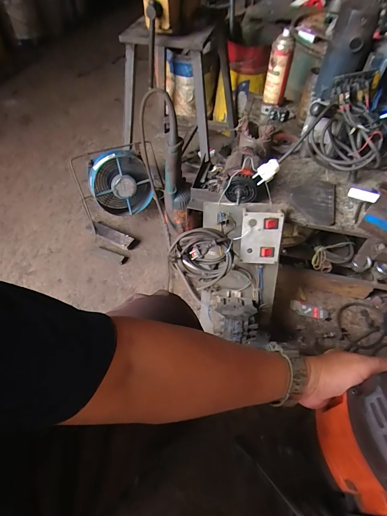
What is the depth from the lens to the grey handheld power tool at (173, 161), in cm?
86.9
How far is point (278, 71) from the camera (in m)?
0.90
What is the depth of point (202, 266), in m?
0.67
